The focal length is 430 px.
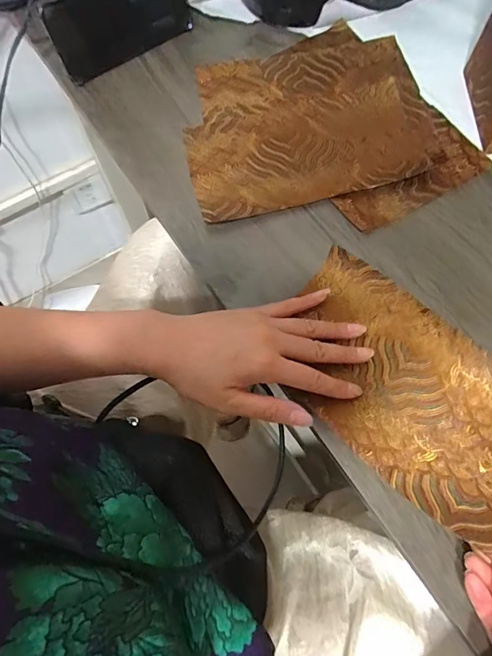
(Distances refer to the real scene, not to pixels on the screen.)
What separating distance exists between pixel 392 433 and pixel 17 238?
894 mm

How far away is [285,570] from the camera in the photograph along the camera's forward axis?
0.436 meters

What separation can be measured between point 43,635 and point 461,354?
0.333 metres

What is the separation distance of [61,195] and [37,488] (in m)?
0.800

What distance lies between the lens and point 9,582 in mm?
185

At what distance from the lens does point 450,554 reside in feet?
1.025

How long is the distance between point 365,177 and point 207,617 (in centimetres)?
39.9

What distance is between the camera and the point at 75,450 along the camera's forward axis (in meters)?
0.292

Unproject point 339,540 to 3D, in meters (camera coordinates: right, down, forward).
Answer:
(0.093, 0.213, 0.427)

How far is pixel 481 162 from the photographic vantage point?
44.0 centimetres

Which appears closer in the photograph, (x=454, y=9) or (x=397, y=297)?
(x=397, y=297)

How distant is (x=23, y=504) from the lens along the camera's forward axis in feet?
0.715

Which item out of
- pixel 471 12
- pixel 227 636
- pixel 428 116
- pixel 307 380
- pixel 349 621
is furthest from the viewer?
pixel 471 12

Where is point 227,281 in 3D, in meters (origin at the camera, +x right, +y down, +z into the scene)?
(-0.018, -0.044, 0.397)

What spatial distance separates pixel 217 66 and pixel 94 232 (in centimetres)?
61.7

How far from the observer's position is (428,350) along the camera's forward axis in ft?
1.184

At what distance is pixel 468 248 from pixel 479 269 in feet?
0.074

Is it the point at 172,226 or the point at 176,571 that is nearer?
the point at 176,571

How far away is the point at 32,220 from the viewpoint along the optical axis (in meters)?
0.910

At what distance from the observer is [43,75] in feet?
2.212

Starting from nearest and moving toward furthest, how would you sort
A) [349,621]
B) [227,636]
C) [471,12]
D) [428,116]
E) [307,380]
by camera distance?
[227,636], [307,380], [349,621], [428,116], [471,12]

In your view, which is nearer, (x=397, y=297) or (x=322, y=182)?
(x=397, y=297)

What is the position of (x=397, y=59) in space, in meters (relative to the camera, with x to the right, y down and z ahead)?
(0.176, -0.311, 0.494)
